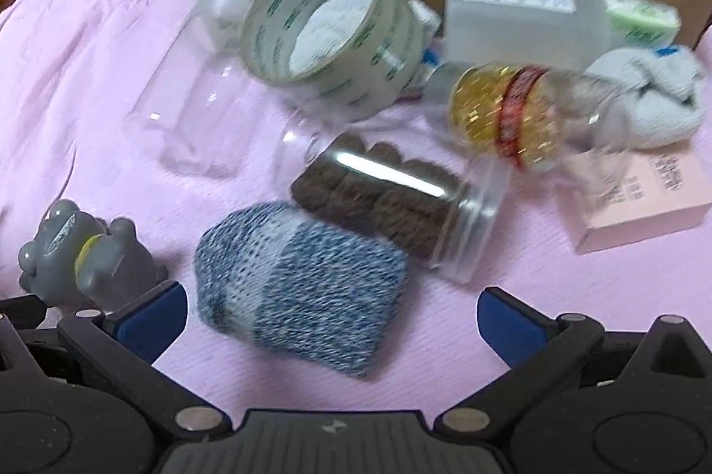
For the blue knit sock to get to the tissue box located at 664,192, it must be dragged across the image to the right.
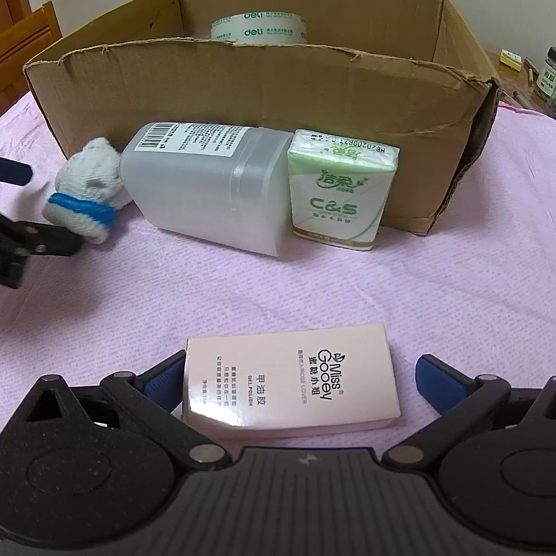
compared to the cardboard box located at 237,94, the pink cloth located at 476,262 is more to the right in this shot.
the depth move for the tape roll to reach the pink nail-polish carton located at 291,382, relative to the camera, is closer
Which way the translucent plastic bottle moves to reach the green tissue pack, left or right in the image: right.
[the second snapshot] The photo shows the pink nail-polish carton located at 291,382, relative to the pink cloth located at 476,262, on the left.
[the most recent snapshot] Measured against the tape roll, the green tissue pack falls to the right in the image.
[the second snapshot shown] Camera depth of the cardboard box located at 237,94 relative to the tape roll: closer.
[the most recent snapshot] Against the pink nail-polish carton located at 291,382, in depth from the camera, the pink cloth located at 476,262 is farther.
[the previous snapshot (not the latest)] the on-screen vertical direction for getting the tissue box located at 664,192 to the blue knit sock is down
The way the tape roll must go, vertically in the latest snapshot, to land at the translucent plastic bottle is down.
